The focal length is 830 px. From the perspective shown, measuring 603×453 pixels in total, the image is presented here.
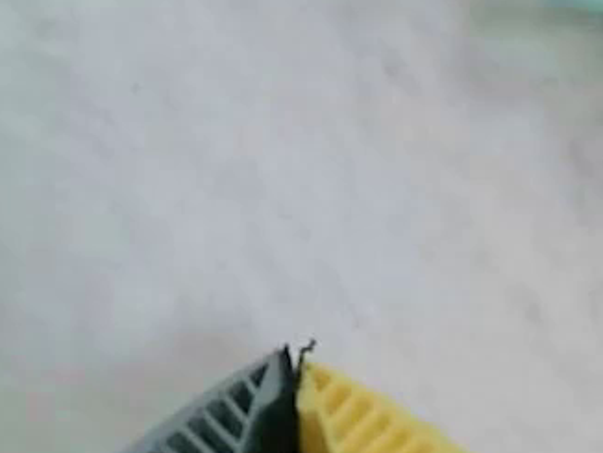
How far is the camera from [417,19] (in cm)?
15.4

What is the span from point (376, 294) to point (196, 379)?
3.6 cm

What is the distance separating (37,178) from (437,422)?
3.47 inches

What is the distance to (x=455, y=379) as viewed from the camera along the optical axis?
0.140 metres

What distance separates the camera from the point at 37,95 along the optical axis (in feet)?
0.550

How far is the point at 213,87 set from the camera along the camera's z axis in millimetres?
160

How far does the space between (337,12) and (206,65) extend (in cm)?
2.7

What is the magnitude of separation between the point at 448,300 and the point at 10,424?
0.083 meters

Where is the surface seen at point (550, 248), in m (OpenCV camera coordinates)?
(0.043, 0.004, 0.141)

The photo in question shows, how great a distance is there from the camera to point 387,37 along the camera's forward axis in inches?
6.07

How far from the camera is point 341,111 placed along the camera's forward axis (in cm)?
15.4

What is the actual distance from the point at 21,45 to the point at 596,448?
0.431ft

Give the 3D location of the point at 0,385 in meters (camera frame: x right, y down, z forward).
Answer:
(-0.055, 0.029, 0.158)

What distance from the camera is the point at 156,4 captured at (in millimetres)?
166

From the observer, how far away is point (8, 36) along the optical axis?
0.171 m

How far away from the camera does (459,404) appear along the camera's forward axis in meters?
0.139

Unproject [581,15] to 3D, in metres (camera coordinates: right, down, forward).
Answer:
(0.050, -0.038, 0.147)

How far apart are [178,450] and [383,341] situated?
0.047 m
